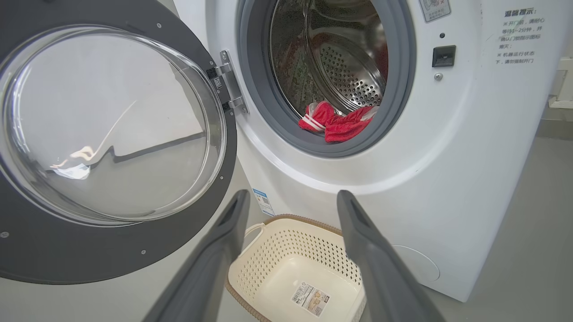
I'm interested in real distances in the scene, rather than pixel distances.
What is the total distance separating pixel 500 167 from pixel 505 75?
0.10m

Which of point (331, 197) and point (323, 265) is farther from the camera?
point (323, 265)

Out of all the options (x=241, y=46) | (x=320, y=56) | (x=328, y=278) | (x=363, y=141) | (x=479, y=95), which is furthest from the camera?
(x=320, y=56)

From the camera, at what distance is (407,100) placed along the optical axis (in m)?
0.29

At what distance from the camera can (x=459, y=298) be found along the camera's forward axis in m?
0.39

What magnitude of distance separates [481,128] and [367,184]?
20.0 cm

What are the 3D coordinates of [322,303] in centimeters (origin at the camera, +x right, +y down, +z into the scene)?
(7.9, 31.0, 46.8)

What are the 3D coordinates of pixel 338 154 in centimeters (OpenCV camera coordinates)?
(10.0, -1.1, 41.3)

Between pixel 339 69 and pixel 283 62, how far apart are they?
0.20m

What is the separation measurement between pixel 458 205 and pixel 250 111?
0.43 m

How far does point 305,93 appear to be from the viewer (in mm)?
622

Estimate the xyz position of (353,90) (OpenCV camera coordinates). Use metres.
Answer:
(0.206, -0.211, 0.664)

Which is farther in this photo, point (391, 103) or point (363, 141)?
point (363, 141)

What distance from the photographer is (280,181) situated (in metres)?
0.56

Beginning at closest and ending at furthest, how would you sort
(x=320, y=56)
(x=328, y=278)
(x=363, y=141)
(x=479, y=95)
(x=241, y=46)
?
(x=479, y=95) < (x=363, y=141) < (x=241, y=46) < (x=328, y=278) < (x=320, y=56)

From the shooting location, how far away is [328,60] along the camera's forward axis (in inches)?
25.60

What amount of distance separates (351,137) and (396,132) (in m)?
0.10

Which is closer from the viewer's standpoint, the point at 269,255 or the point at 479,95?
the point at 479,95

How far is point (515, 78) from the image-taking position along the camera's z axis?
0.20 meters

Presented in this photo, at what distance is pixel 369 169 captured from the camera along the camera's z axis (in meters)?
0.39

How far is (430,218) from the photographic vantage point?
33.8 centimetres

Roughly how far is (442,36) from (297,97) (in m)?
0.37

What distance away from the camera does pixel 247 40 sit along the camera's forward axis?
410 mm
